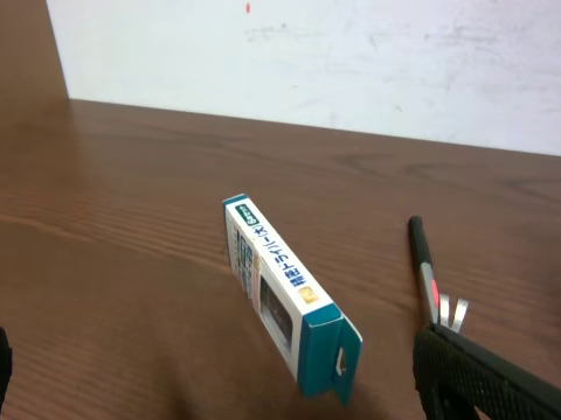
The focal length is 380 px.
Q1. Which way to the box near (314, 334) from the tool tip, left or right?
A1. right

Q2. Still short of the box near (314, 334) after the jaws advance 100mm straight ahead? (yes/no)
A2. no

